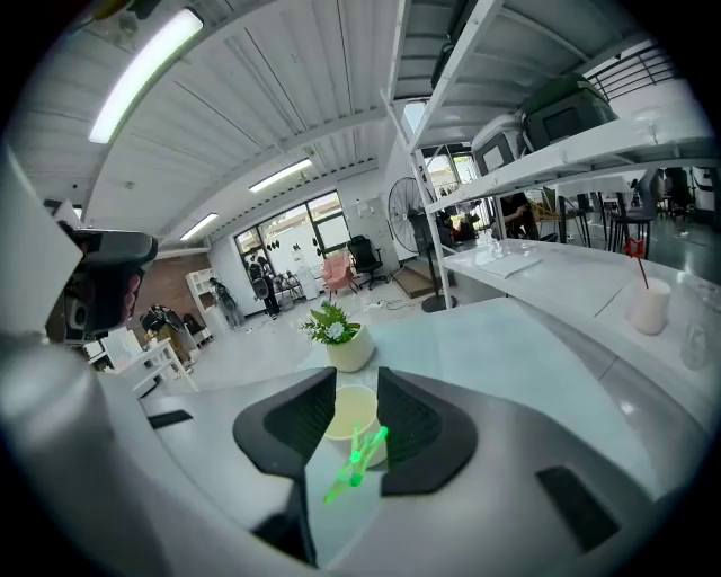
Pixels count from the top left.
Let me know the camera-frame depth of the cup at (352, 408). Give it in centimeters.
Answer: 20.2 centimeters
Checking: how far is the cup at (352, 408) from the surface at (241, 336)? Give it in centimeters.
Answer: 408.1 centimeters
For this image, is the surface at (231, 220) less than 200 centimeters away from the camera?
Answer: no
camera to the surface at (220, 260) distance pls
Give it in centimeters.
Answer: 433.5 centimeters
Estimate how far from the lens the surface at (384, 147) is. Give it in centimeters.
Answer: 280.6 centimeters
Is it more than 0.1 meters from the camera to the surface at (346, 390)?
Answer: yes
